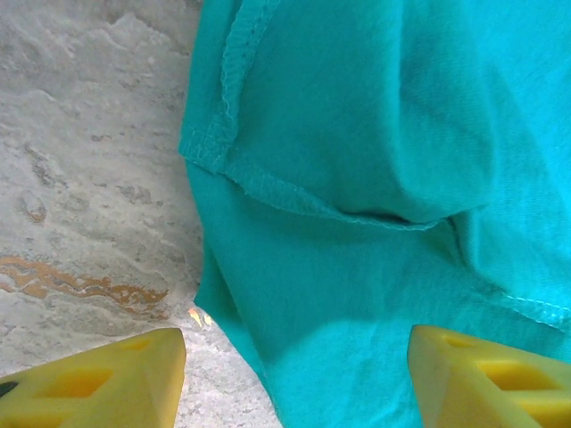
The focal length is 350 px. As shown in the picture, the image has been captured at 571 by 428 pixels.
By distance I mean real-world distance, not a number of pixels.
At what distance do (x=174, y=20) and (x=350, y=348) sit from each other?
108mm

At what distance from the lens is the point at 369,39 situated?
82mm

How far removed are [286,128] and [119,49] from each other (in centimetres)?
4.2

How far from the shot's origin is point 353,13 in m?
0.080

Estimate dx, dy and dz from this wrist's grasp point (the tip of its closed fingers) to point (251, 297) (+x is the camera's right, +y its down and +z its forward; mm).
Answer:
(-12, -11, 7)

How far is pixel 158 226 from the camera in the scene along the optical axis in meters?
0.093

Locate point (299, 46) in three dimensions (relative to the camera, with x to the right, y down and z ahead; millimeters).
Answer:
(2, -40, 83)

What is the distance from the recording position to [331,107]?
8.8cm

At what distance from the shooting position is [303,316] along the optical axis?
0.106 metres

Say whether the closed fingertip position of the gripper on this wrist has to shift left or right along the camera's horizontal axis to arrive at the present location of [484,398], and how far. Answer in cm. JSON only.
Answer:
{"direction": "right", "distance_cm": 3.2}

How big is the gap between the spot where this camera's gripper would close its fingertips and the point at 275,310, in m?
0.013

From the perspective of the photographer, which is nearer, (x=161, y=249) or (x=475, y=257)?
(x=161, y=249)

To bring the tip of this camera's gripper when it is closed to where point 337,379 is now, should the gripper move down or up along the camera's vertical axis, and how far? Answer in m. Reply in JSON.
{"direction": "down", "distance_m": 0.023}

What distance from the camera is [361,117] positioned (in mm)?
88

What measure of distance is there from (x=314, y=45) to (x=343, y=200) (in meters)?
0.040

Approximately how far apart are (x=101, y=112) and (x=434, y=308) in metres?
0.118

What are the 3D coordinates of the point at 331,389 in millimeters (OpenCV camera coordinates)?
(15, 61, 122)

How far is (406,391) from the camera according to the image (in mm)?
132

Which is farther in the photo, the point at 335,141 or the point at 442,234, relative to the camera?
the point at 442,234

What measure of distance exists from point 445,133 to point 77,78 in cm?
9.6

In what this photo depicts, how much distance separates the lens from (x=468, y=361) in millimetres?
69

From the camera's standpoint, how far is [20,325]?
91 mm

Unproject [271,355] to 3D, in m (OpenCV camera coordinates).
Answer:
(-0.006, 0.043, 0.106)

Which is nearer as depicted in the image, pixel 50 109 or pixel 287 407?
pixel 50 109

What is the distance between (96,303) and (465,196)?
0.358 ft
